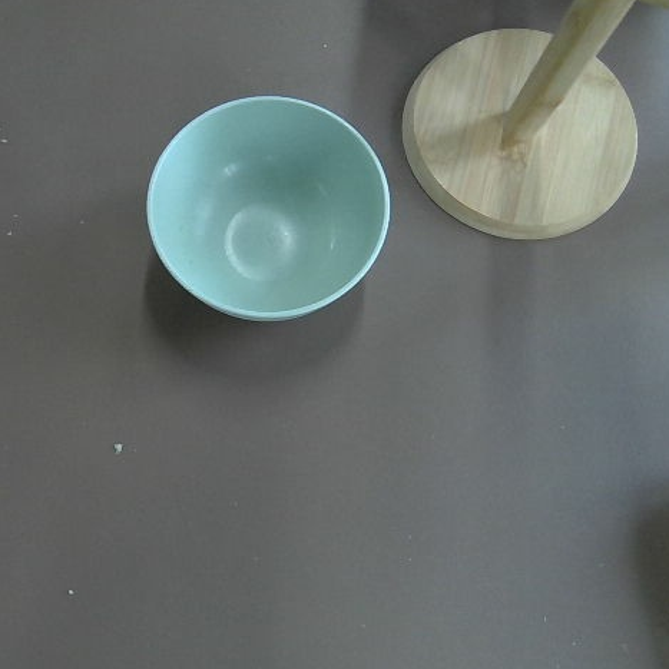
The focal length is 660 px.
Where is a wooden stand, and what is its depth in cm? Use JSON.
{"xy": [519, 123], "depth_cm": 40.8}
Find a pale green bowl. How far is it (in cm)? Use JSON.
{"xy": [268, 205], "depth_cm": 41.2}
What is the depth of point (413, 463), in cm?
38.3
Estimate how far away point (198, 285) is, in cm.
36.8
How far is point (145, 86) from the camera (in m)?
0.45
